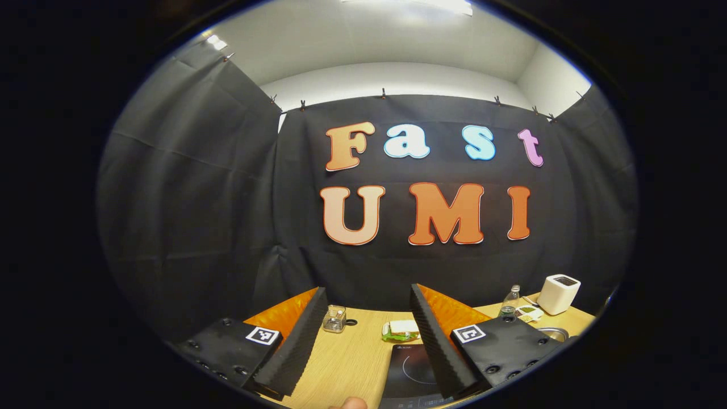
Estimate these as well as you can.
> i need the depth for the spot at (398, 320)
0.612 m
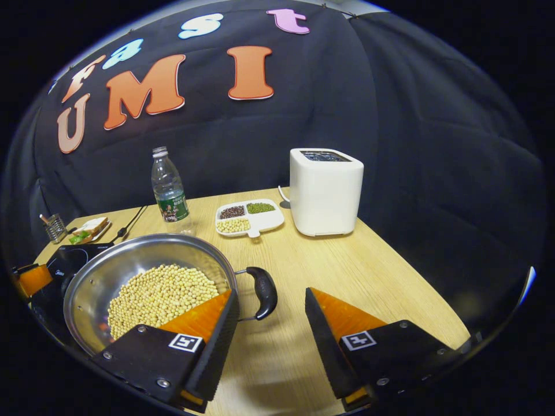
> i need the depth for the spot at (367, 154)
0.711 m
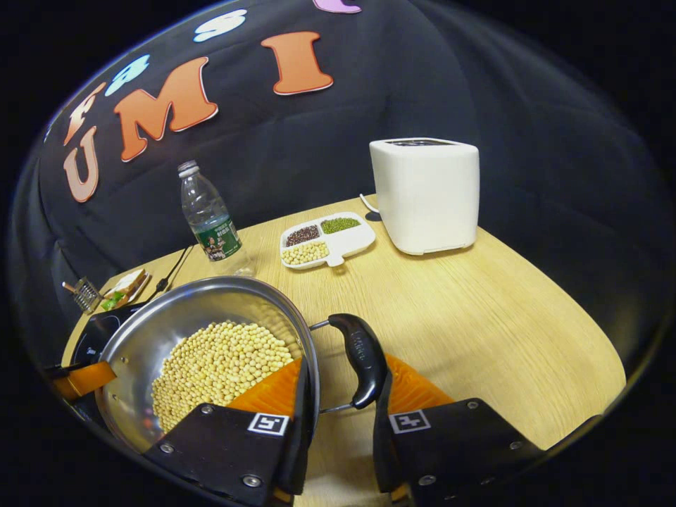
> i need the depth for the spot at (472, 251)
0.293 m
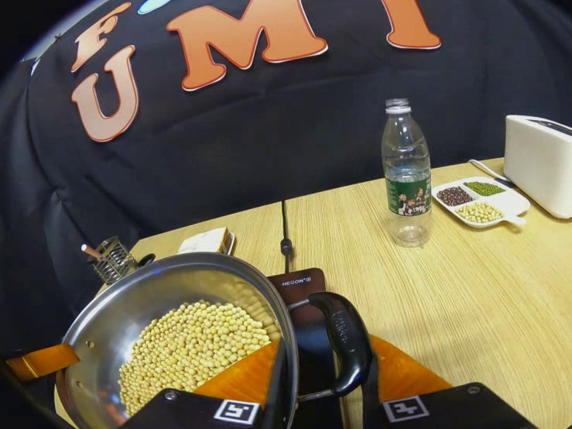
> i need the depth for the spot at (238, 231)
0.534 m
